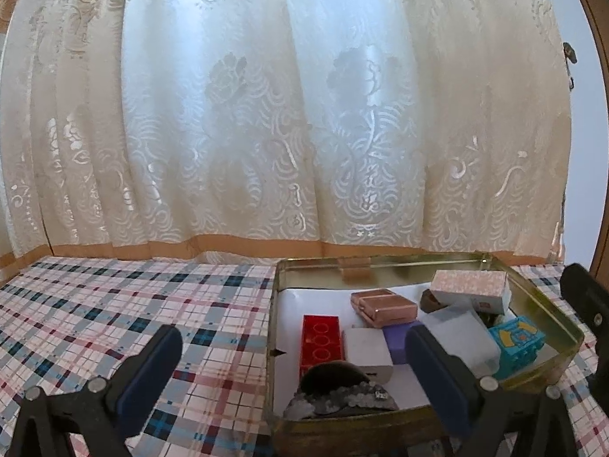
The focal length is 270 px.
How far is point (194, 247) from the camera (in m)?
0.413
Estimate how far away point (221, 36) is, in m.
0.270
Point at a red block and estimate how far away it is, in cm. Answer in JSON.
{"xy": [320, 340], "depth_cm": 20.6}
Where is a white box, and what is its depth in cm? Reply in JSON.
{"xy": [366, 347], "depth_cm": 19.6}
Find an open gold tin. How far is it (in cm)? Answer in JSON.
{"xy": [344, 433], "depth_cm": 11.3}
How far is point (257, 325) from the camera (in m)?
0.270
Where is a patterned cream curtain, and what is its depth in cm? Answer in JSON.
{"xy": [256, 125], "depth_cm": 30.7}
